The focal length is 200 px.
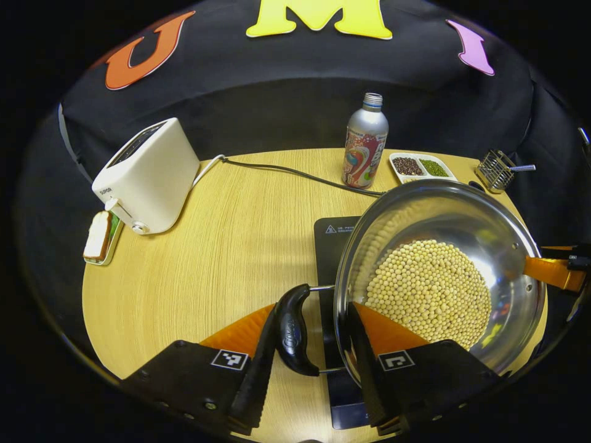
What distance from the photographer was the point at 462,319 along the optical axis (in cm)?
12.8

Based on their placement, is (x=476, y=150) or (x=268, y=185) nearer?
(x=268, y=185)

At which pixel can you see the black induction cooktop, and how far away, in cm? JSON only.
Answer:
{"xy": [330, 240], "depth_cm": 26.4}

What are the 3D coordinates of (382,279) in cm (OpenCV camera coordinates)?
(8.6, 6.6, 17.5)

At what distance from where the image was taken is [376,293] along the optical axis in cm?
16.7

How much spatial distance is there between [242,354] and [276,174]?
0.35 m

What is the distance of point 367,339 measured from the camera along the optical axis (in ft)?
0.27

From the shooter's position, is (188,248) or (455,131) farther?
(455,131)

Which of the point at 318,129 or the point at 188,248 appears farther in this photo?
the point at 318,129

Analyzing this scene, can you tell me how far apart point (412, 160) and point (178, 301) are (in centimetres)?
50.6

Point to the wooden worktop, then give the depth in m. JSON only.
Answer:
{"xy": [223, 246], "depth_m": 0.284}

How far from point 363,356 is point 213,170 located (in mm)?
456

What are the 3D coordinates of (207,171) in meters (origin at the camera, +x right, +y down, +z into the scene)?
(-0.206, -0.131, 0.414)

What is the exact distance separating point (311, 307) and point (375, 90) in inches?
21.04

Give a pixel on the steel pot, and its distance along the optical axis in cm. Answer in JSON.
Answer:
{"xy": [450, 246], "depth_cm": 18.1}

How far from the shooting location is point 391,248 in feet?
0.61

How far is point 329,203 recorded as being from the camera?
0.32 m

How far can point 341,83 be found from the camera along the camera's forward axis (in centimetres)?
34.5

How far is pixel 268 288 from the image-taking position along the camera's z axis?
23.6 cm

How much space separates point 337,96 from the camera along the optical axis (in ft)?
1.23
